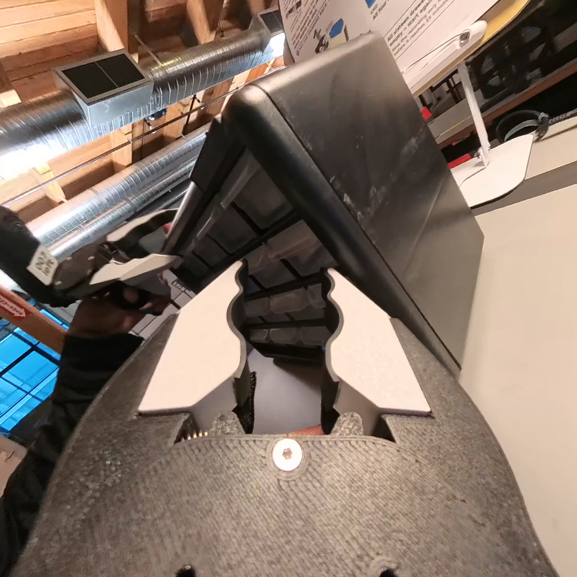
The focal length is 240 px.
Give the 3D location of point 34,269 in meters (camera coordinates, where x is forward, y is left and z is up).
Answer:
(0.256, 0.269, 0.021)

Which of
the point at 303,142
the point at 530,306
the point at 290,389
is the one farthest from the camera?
the point at 290,389

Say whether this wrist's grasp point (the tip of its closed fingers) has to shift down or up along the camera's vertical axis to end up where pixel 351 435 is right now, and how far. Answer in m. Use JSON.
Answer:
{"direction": "down", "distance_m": 0.049}

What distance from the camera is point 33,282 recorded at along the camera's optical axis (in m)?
0.260

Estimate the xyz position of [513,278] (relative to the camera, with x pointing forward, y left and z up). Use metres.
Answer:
(0.199, -0.185, 0.009)

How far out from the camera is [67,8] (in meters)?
2.201

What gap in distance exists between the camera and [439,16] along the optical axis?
0.295 meters

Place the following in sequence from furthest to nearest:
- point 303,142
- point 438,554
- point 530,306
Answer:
point 530,306
point 303,142
point 438,554

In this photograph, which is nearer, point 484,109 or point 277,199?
point 277,199

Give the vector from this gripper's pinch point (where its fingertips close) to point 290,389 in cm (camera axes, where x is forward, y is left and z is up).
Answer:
(13.4, -0.3, -13.4)

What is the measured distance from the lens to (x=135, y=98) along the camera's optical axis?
2.355 meters

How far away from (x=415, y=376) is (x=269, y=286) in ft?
0.539

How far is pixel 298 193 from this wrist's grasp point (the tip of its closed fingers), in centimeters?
5.0

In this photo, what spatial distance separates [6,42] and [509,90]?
376.0 centimetres

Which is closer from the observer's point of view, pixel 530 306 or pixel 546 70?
pixel 530 306

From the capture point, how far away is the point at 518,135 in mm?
363

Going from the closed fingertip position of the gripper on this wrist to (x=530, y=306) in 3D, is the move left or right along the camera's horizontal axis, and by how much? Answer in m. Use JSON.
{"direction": "right", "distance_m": 0.175}

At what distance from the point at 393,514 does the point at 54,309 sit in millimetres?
5679

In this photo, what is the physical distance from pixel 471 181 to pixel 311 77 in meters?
0.346

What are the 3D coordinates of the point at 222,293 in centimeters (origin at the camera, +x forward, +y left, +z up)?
(10.5, 2.9, -0.2)

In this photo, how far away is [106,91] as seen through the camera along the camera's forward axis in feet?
6.965

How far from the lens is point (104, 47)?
2659 millimetres

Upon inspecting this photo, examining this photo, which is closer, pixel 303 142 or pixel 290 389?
pixel 303 142

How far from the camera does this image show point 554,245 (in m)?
0.196

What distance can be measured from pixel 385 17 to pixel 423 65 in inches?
3.33

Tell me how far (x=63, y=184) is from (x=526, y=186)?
5.558 m

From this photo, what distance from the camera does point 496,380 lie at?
15.4 centimetres
